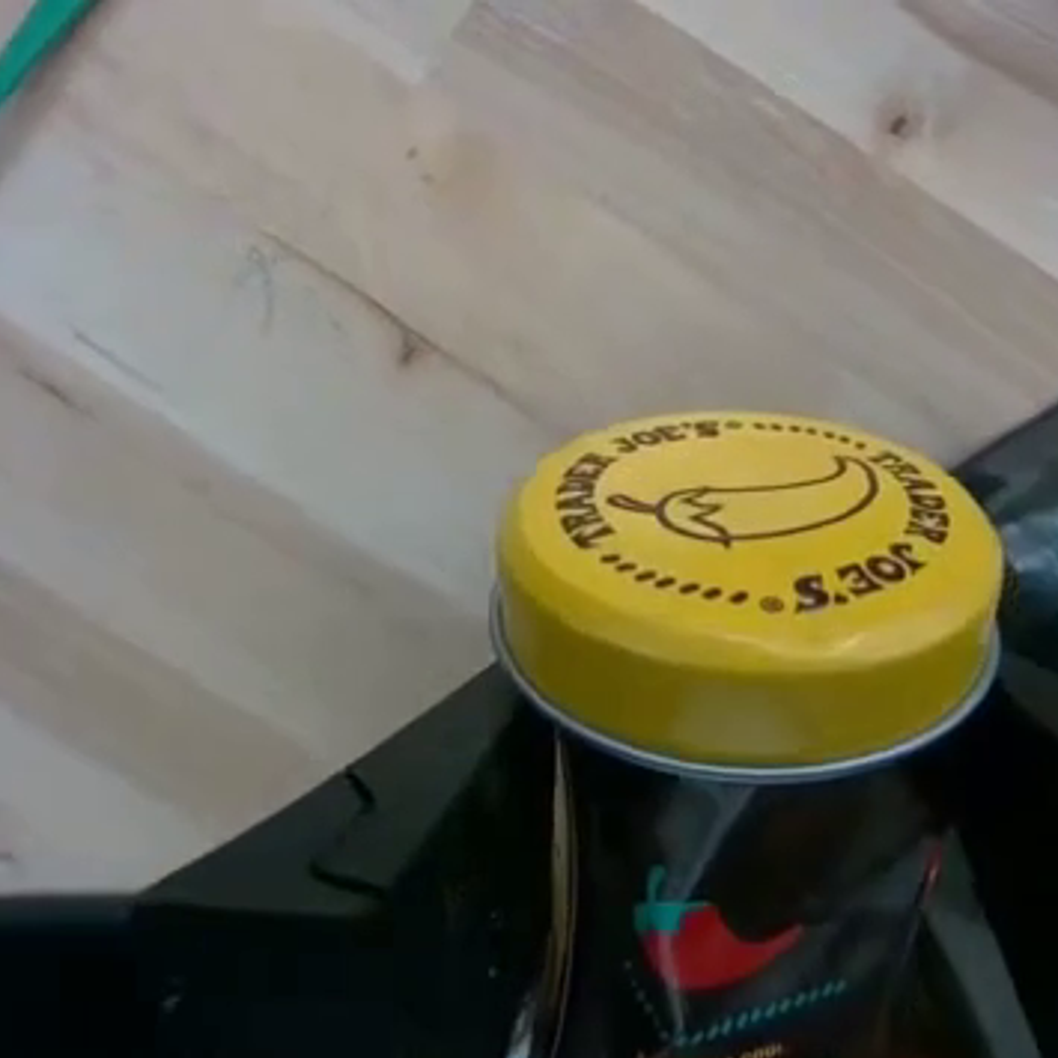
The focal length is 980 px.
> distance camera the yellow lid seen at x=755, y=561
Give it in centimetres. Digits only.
8.0
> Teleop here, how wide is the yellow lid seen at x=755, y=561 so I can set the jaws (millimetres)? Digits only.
40
